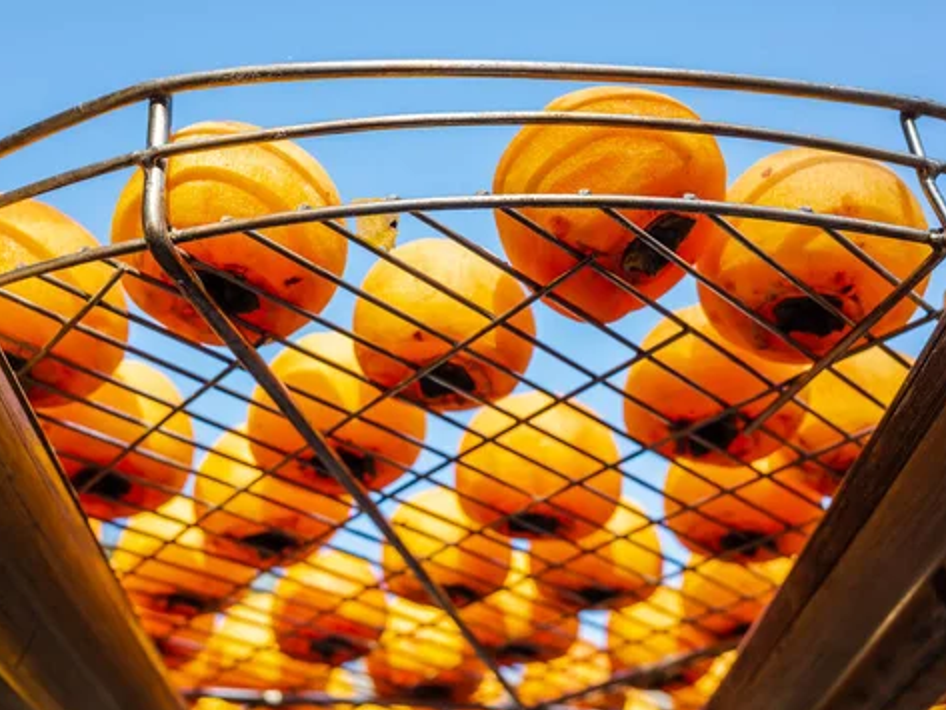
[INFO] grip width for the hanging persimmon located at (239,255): 7 cm
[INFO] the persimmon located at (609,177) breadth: 7 cm
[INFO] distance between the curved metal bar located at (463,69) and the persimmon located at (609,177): 9 cm
